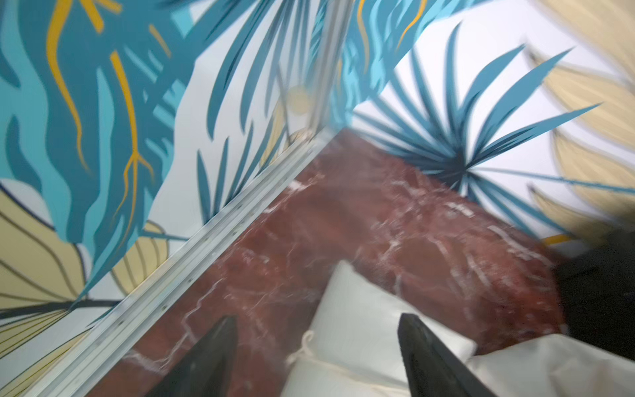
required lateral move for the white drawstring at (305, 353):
left
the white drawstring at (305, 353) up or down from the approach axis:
down
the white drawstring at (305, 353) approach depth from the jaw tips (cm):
5
